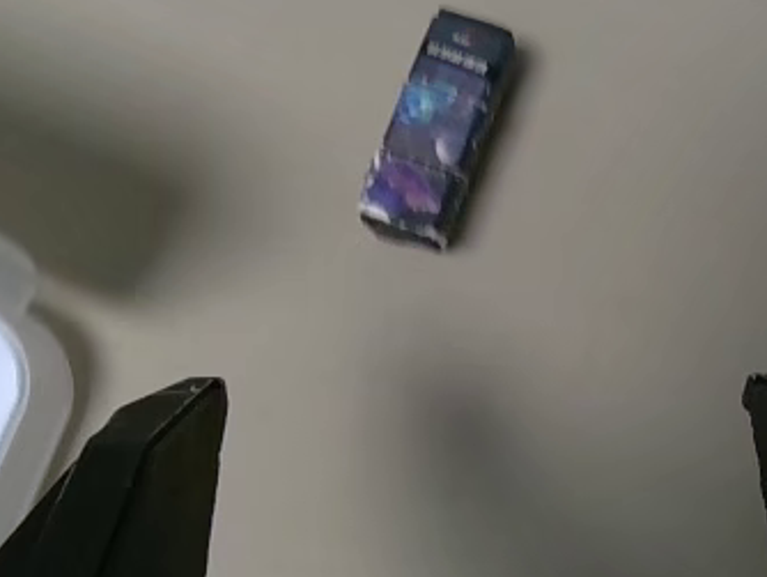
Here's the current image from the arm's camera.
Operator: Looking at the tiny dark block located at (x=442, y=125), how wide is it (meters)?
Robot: 0.017 m
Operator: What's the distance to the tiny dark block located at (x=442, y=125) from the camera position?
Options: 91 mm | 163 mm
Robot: 163 mm
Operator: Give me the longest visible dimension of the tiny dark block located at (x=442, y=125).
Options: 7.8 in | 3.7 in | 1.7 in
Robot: 1.7 in
